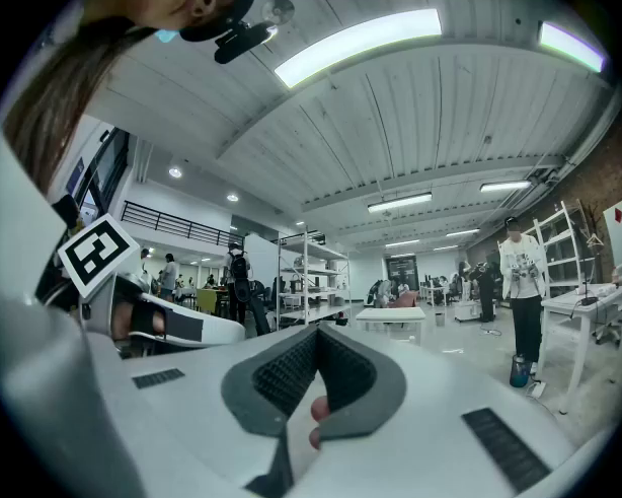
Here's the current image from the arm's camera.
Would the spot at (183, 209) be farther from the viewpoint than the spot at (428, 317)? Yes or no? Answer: Yes.
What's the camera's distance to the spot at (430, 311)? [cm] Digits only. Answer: 426
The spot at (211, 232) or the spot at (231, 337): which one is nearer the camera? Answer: spot at (231, 337)
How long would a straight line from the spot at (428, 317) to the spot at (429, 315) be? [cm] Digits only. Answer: 29
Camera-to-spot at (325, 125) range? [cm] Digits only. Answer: 157
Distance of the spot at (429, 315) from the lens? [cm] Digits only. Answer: 382
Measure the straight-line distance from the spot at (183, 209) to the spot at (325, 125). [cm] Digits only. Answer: 728
